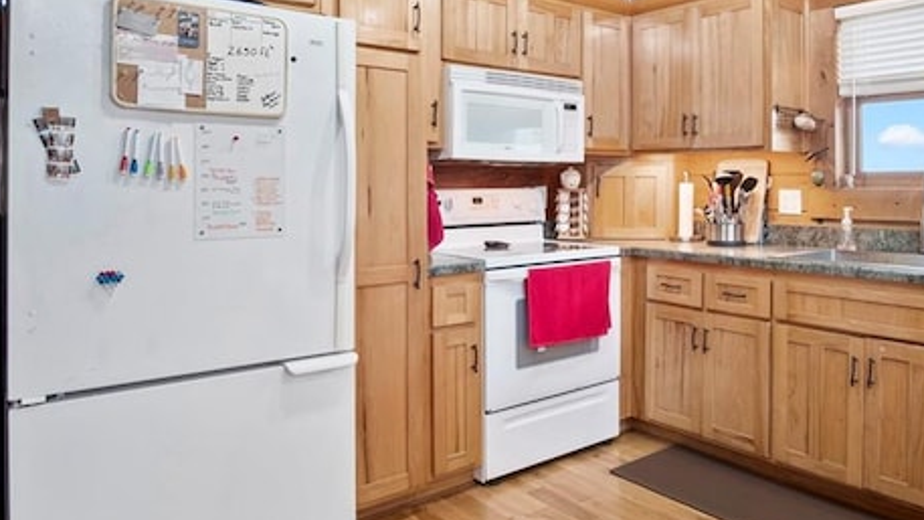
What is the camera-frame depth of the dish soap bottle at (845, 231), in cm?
316.6
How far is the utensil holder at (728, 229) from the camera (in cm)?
339.3
